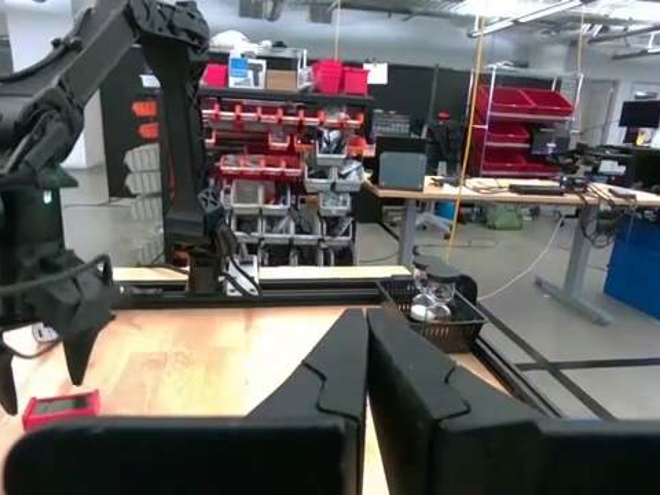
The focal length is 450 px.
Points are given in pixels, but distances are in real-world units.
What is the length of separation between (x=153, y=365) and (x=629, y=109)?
5.541 metres

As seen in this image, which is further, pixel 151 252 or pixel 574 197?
pixel 151 252

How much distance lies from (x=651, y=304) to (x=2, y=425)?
3.384 meters

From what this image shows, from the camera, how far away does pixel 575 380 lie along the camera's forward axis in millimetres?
2098

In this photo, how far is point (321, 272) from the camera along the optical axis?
2.685ft

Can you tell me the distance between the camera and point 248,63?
7.104ft

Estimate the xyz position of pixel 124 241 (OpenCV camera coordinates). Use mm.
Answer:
(-1530, -46, 3250)

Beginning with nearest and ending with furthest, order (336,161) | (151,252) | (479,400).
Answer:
1. (479,400)
2. (336,161)
3. (151,252)

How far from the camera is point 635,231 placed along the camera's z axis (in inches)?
114.01

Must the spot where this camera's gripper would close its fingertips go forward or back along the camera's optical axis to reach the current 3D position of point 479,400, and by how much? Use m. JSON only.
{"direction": "back", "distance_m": 0.047}

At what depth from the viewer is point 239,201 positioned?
91.12 inches

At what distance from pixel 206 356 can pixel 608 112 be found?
557.1 cm

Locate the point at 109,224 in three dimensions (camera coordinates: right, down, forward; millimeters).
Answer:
(-1851, -190, 3658)

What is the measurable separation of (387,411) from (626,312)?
3416mm

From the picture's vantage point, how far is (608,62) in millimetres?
4734

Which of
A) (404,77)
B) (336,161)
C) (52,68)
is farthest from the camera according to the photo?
(404,77)

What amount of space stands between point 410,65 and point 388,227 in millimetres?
1824

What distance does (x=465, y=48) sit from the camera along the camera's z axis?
4.814m

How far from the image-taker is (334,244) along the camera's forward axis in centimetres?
240.5

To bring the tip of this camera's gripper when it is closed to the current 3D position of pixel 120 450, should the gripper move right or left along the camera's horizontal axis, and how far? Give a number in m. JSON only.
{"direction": "left", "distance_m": 0.024}

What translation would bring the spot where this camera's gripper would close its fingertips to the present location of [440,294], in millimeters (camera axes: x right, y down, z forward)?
(145, 47, 508)

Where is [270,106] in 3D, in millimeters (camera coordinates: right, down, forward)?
(-302, -707, 2220)

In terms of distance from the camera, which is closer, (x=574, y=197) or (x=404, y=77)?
(x=574, y=197)

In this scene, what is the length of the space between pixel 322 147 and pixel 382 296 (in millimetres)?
1673

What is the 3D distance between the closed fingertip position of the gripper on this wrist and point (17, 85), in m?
0.426

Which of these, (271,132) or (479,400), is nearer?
(479,400)

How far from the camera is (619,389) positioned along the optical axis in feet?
6.675
